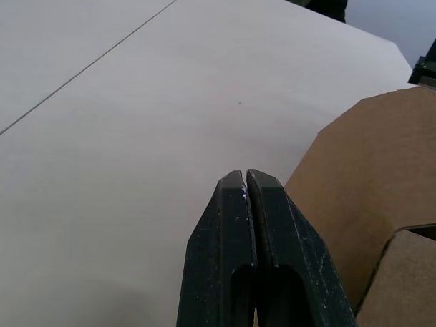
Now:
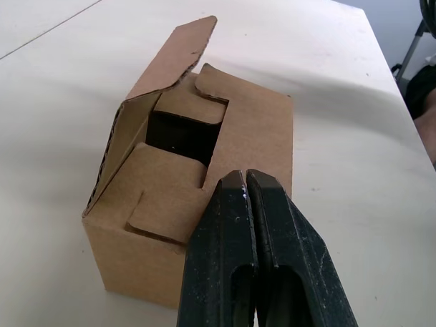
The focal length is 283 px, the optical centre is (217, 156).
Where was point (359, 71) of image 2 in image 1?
hidden
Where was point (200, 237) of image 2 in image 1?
on the gripper
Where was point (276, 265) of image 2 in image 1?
on the gripper
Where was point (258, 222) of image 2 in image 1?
on the gripper
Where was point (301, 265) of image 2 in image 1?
on the gripper
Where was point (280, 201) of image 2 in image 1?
on the gripper
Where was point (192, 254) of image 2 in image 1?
on the gripper
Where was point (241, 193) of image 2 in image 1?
on the gripper
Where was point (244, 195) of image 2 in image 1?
on the gripper
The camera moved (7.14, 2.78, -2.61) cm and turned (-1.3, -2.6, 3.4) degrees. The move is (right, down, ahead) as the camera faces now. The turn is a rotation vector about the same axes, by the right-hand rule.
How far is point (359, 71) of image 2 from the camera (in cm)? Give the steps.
Same point in image 1: hidden, so can't triangulate
Estimated depth ≈ 37.6 cm
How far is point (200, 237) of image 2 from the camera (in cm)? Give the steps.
Same point in image 1: it moves with the camera, so can't triangulate
Estimated depth ≈ 6.4 cm
